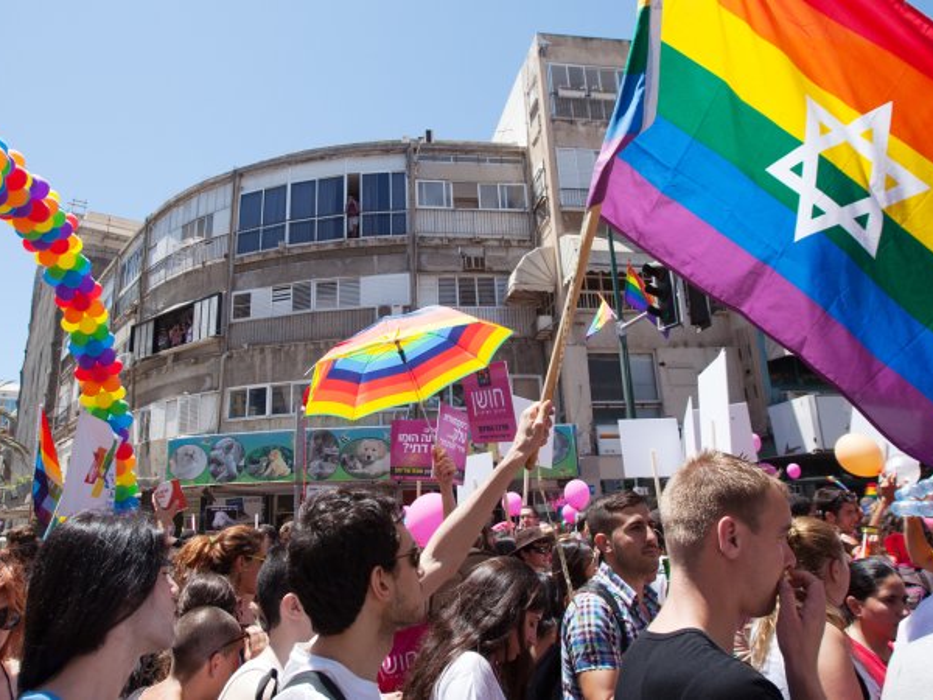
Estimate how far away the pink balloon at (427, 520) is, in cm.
520.3
